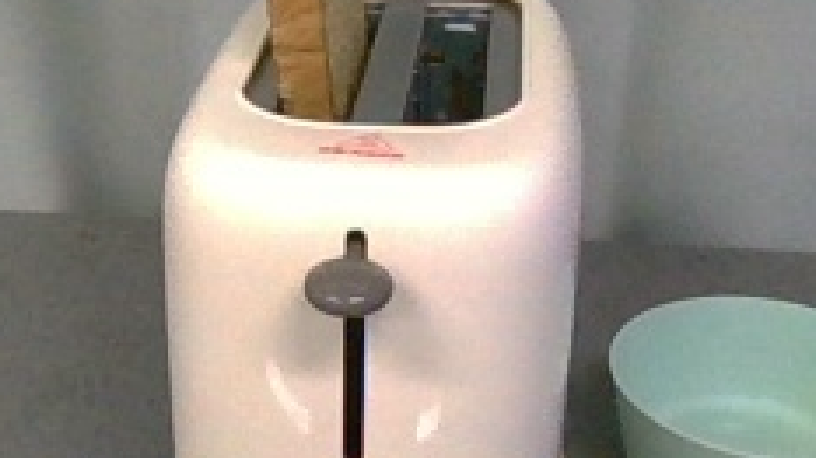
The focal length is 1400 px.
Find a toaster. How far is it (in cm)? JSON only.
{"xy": [369, 270], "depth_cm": 37.2}
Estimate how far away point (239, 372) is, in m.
0.410
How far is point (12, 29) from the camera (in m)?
0.686
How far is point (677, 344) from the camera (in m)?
0.571
